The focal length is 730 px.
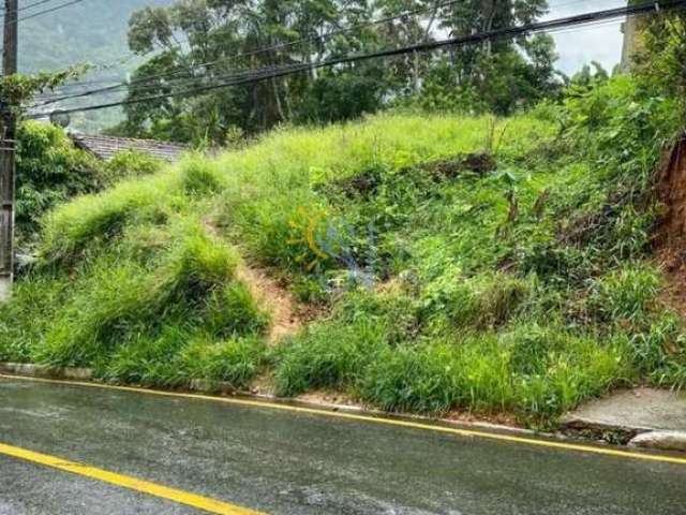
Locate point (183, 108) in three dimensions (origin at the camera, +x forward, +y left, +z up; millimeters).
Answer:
(39875, 8711, 8125)

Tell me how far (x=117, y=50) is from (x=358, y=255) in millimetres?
58625

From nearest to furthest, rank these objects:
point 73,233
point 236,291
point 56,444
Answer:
point 56,444, point 236,291, point 73,233

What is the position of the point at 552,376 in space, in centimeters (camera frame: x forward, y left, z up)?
(788, -226, -128)

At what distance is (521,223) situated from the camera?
11.1 m

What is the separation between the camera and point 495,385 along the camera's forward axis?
7918 mm

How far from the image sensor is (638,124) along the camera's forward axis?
11750mm

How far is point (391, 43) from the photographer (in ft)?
122

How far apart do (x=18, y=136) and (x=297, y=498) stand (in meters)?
18.8

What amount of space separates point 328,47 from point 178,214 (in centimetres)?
2351

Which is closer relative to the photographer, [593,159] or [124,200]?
[593,159]

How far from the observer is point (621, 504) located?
15.8 ft

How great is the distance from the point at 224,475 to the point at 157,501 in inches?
28.7

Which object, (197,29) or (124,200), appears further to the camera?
(197,29)

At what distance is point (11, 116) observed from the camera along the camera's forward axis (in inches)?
619

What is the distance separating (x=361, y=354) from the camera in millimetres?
9234

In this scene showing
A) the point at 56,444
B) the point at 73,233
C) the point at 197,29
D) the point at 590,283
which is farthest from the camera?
the point at 197,29

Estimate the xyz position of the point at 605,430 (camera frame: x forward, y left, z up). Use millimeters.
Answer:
(7137, -2567, -1696)

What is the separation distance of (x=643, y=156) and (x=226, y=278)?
6719mm

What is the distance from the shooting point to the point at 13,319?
14.5 metres

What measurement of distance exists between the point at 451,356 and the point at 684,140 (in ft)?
15.1

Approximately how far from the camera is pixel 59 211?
1738 cm
